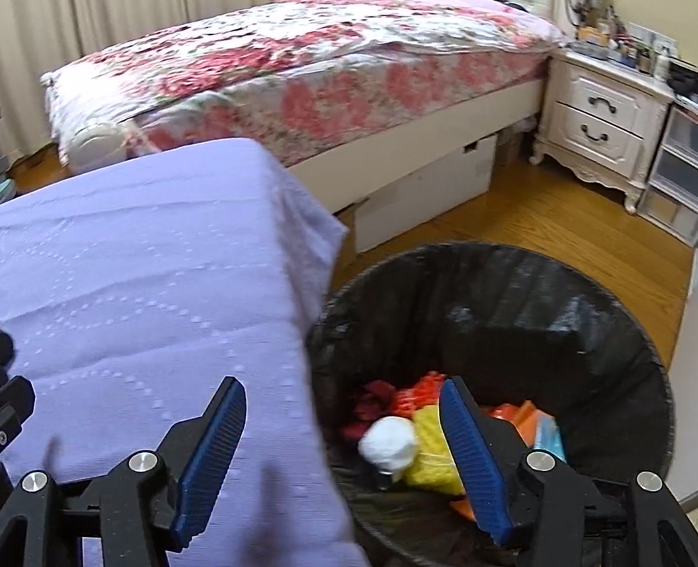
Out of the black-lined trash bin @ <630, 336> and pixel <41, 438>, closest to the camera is pixel <41, 438>.
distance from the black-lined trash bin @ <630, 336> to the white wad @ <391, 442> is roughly 208 mm
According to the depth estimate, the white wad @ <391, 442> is 266 mm from the camera.
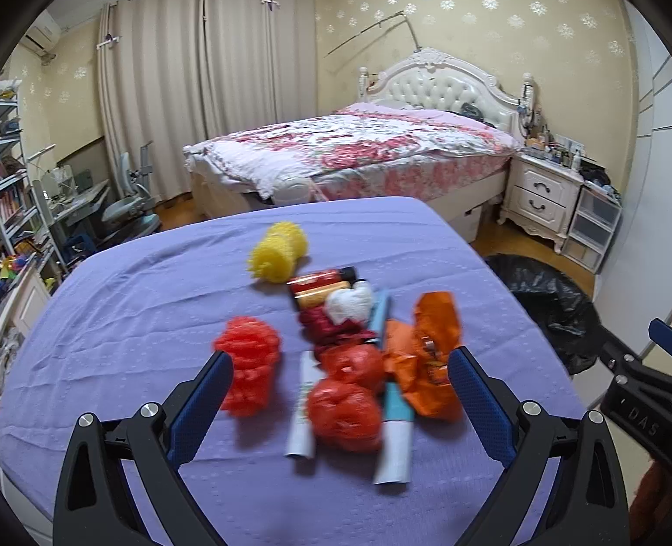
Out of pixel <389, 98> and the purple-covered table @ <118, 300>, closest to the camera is the purple-covered table @ <118, 300>.
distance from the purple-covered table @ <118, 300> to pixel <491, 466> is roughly 445 mm
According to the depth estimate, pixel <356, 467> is 136 mm from the camera.
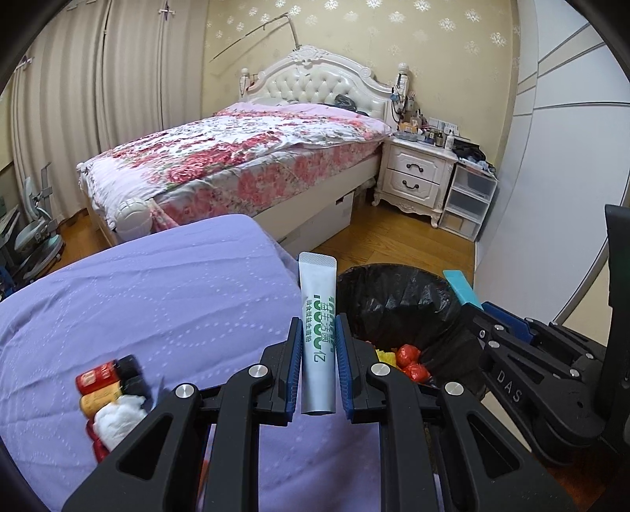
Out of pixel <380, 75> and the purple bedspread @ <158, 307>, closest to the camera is the purple bedspread @ <158, 307>.
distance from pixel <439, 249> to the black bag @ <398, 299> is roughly 1242 mm
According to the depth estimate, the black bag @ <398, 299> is 383 mm from the camera.
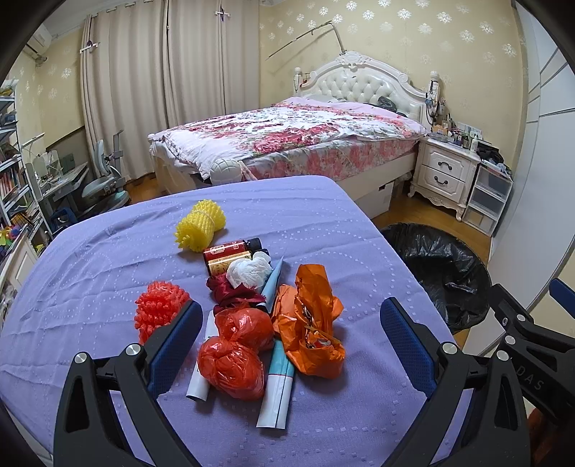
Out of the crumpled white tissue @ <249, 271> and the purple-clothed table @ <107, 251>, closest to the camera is the crumpled white tissue.
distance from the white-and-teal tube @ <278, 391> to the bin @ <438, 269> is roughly 432 mm
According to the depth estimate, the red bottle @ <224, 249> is 249 mm from the camera.
